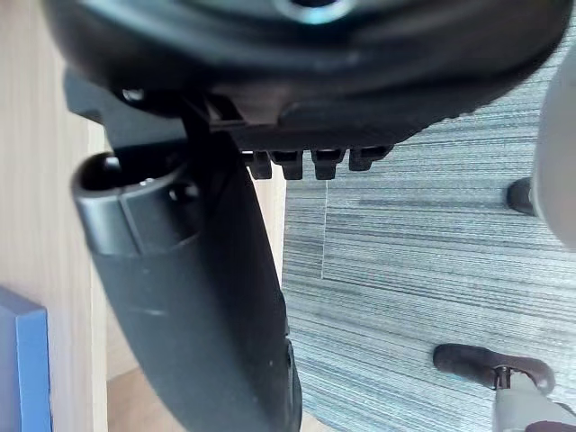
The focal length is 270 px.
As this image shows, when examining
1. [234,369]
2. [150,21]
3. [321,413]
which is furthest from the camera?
[321,413]

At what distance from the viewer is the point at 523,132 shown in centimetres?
48.6

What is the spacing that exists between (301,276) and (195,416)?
649 millimetres

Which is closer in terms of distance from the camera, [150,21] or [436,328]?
[150,21]

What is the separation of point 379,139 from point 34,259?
0.538 metres

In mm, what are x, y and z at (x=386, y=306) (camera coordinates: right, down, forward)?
(208, 195, 609)

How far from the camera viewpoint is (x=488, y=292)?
0.518 metres

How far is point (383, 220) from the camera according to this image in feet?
1.994

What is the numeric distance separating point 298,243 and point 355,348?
0.286 m

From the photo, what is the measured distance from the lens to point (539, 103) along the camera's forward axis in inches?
18.65

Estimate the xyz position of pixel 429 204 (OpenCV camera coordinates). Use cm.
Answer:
(28.2, -3.0, 56.2)

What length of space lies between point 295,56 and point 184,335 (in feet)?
0.193

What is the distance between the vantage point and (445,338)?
0.554 metres

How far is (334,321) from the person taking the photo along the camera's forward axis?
667mm

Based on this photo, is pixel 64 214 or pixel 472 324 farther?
pixel 472 324

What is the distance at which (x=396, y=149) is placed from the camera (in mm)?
590

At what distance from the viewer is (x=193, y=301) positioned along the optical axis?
0.187 ft

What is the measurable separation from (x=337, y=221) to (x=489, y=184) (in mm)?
308

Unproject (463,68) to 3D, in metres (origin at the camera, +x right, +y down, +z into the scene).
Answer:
(0.026, -0.023, 0.042)

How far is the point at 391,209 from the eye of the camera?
1.966 ft

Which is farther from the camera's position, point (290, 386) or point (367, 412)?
point (367, 412)

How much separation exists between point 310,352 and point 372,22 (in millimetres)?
758

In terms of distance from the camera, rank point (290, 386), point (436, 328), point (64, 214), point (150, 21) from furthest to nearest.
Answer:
point (436, 328) → point (64, 214) → point (290, 386) → point (150, 21)
